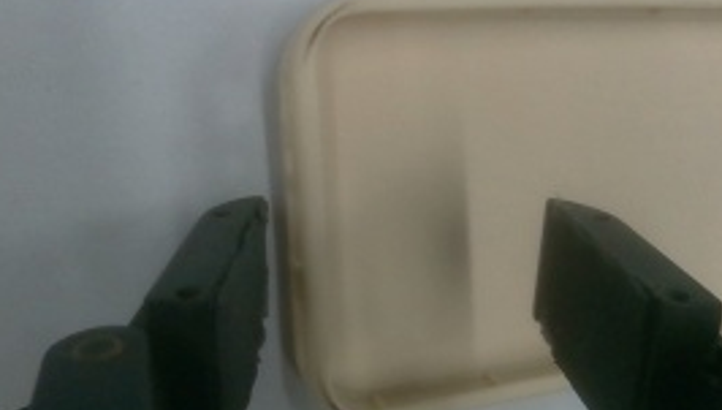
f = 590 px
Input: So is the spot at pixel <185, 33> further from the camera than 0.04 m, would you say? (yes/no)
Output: yes
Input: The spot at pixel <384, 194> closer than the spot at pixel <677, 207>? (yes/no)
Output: yes
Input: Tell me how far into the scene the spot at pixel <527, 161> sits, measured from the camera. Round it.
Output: 0.13 m
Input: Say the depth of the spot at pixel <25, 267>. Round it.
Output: 0.10 m
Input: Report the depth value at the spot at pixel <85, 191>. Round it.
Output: 0.10 m
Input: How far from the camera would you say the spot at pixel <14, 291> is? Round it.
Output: 0.10 m
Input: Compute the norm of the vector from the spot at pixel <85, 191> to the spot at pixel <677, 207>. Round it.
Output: 0.13 m
